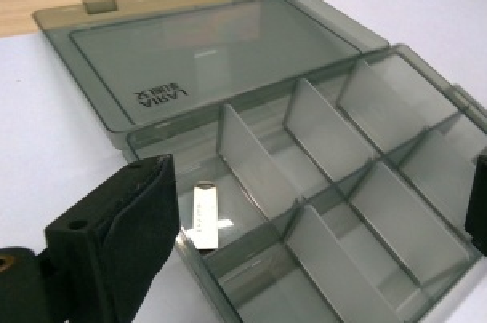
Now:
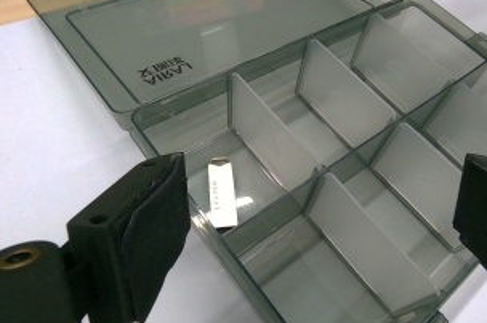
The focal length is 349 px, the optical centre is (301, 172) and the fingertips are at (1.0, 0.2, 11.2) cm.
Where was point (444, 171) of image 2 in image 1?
[416, 210]
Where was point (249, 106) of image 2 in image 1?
[238, 135]
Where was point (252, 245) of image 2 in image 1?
[230, 268]
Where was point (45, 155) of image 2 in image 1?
[34, 166]
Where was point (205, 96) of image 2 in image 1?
[198, 123]
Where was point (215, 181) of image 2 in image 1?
[199, 204]
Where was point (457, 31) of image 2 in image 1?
[435, 81]
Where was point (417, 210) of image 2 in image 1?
[389, 245]
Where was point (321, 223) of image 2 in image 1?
[297, 251]
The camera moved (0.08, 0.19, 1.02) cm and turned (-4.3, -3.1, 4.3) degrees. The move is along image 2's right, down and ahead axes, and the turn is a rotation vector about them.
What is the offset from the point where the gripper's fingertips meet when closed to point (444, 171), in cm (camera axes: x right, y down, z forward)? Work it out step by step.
Same point in image 1: (416, 210)
Lens distortion: small
With the camera's turn undone = (416, 210) rotated by (4.3, 3.1, -4.3) degrees = (438, 175)
Parallax in x = 438 - 444 = -6 px, too small to triangulate
Estimated depth ≈ 15.5 cm
Right of the camera = (x - centre x) × depth / focal length = (444 - 301) × 15.5 / 349 = 6.4 cm
Down from the camera = (y - centre y) × depth / focal length = (171 - 172) × 15.5 / 349 = 0.0 cm
Offset = (right, down, depth) - fingertips = (6.4, 0.0, 15.5) - (1.0, 0.2, 11.2) = (5.4, -0.2, 4.3) cm
Between the fingers? no
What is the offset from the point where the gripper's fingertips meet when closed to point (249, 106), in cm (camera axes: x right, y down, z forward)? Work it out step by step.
Same point in image 1: (238, 135)
Lens distortion: small
With the camera's turn undone = (238, 135) rotated by (4.3, 3.1, -4.3) degrees = (253, 113)
Parallax in y = 113 - 106 = 7 px, too small to triangulate
Estimated depth ≈ 16.1 cm
Right of the camera = (x - centre x) × depth / focal length = (249 - 301) × 16.1 / 349 = -2.4 cm
Down from the camera = (y - centre y) × depth / focal length = (106 - 172) × 16.1 / 349 = -3.0 cm
Offset = (right, down, depth) - fingertips = (-2.4, -3.0, 16.1) - (1.0, 0.2, 11.2) = (-3.4, -3.2, 4.9) cm
Between the fingers? no
